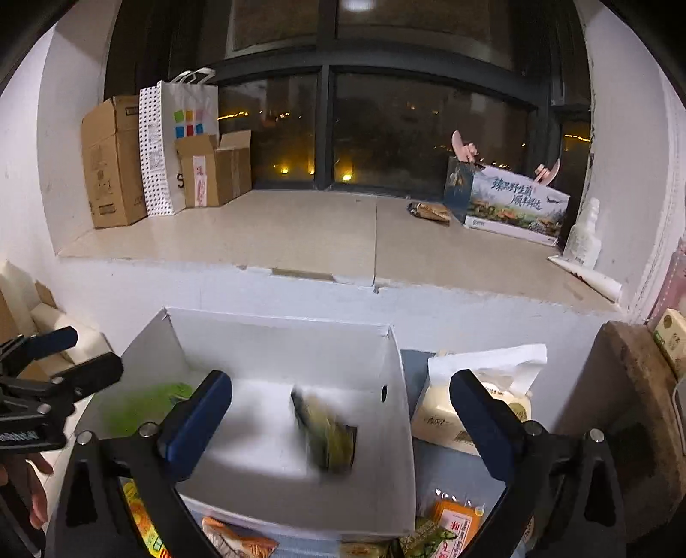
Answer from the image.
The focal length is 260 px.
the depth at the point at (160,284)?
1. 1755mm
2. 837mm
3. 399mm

3

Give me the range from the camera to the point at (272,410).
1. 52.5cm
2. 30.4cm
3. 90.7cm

2

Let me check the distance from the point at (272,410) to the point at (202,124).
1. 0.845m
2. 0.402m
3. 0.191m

1

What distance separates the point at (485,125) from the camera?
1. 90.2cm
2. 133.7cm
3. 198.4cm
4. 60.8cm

4

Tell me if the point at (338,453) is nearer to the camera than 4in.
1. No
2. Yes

1

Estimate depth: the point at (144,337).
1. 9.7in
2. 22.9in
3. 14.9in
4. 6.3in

1

